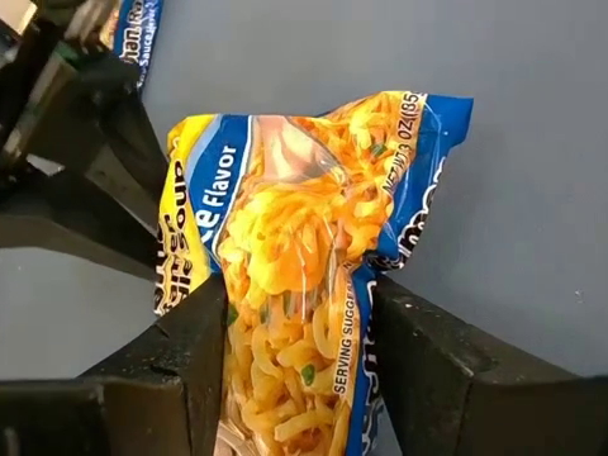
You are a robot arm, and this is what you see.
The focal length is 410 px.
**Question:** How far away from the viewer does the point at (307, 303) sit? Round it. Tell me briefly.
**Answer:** Close to 0.09m.

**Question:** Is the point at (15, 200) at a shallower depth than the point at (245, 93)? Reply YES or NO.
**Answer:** YES

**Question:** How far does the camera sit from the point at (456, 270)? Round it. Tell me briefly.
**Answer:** Close to 0.11m.

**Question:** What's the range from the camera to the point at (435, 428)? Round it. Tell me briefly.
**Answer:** Depth: 0.07m.

